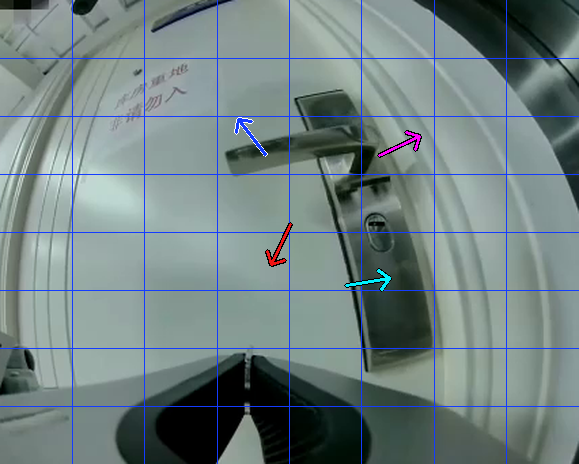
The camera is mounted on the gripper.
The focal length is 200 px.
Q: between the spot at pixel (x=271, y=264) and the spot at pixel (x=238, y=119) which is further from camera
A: The spot at pixel (x=238, y=119)
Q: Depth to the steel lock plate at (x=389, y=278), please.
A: Around 19.0 cm
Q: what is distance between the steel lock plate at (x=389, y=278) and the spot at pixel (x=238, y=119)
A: Around 27.0 cm
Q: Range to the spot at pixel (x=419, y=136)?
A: Around 19.5 cm
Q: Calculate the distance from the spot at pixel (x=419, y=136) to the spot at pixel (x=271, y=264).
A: Around 20.5 cm
